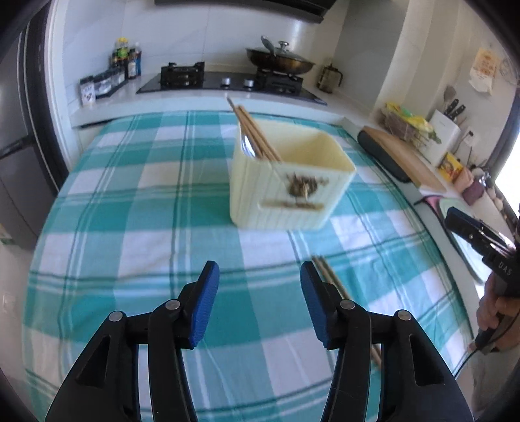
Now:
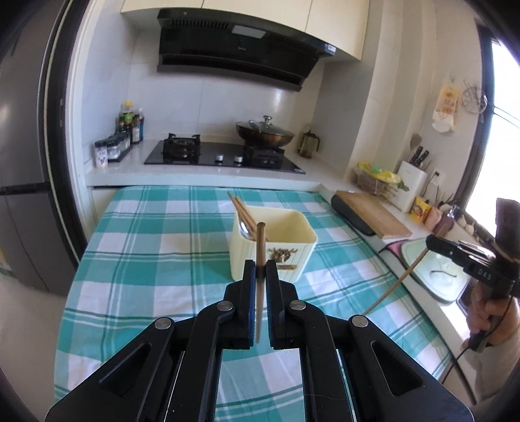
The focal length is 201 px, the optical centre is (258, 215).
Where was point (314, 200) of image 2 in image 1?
[337, 134]
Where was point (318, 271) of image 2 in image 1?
[347, 217]
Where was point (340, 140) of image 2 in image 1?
[366, 77]
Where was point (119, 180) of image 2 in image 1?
[106, 114]
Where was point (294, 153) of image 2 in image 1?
[313, 87]
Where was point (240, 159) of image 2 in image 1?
[250, 83]
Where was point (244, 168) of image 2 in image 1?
[256, 92]
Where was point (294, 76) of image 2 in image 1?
[315, 7]
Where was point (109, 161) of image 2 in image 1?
[97, 97]
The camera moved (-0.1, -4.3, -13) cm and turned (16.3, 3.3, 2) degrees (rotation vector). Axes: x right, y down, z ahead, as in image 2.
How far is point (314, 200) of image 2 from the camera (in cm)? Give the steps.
Match in image 1: (337, 134)
Lens distortion: too large to triangulate
Estimated depth ≈ 85.2 cm
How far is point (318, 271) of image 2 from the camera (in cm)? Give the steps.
Match in image 1: (347, 217)
Lens distortion: too large to triangulate
Estimated depth ≈ 49.6 cm
